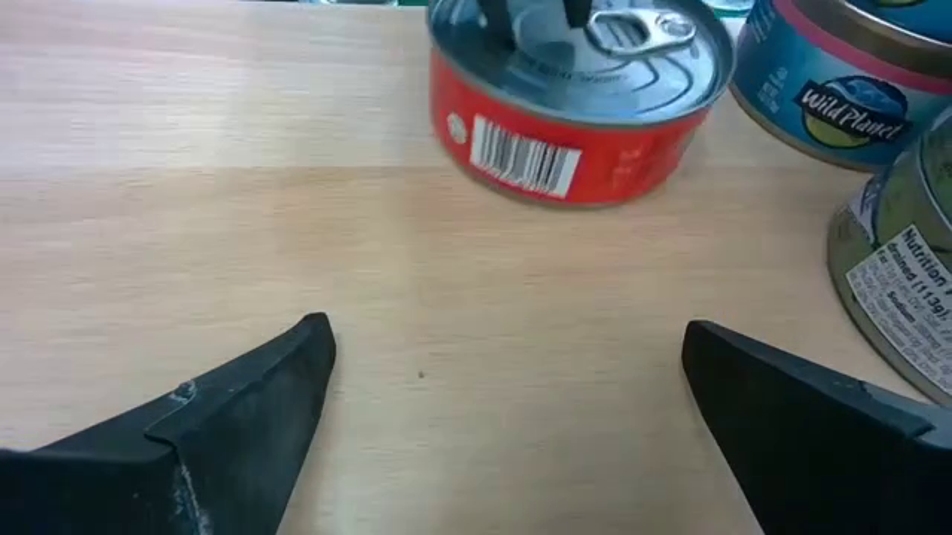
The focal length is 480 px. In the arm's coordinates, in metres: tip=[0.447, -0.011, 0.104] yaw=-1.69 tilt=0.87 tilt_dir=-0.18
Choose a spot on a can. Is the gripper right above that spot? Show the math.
Can: pixel (573, 94)
Spot straight below the gripper: (519, 355)
Error right in the image ~ 0.011 m
Error up in the image ~ 0.058 m
Image right, in the arm's axes = (cos(yaw), sin(yaw)) = (cos(-1.69), sin(-1.69)) = (-0.119, -0.993)
Image up, in the arm's axes = (-sin(yaw), cos(yaw)) = (0.993, -0.119)
Move = error right * image right + error up * image up = 0.011 * (-0.119, -0.993) + 0.058 * (0.993, -0.119) = (0.056, -0.018) m
New position = tip + move = (0.447, -0.011) + (0.056, -0.018) = (0.503, -0.029) m
Distance to move = sqrt(0.056**2 + (-0.018)**2) = 0.059 m
Lined up (within 0.02 m)? 0.059 >= 0.02, so no
